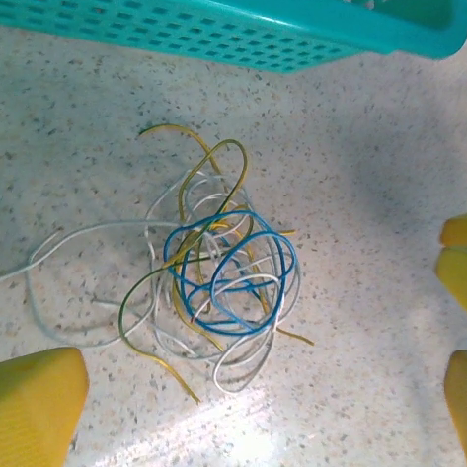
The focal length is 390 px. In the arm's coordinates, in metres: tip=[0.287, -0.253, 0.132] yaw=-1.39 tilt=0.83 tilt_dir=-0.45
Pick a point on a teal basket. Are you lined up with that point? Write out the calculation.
Teal basket: at (255, 22)
Going straight down, the gripper lands at: (135, 330)
Error right in the picture ≈ 0.006 m
Error up in the picture ≈ 0.108 m
Picture right, in the arm's axes = (cos(yaw), sin(yaw)) = (cos(-1.39), sin(-1.39)) = (0.180, -0.984)
Picture up, in the arm's axes = (-sin(yaw), cos(yaw)) = (0.984, 0.180)
Move = error right × picture right + error up × picture up = 0.006 × (0.180, -0.984) + 0.108 × (0.984, 0.180) = (0.107, 0.014) m
New position = tip + move = (0.287, -0.253) + (0.107, 0.014) = (0.394, -0.239) m
Distance to move = √(0.107² + 0.014²) = 0.108 m
Lined up (within 0.02 m)? 0.108 ≥ 0.02, so no
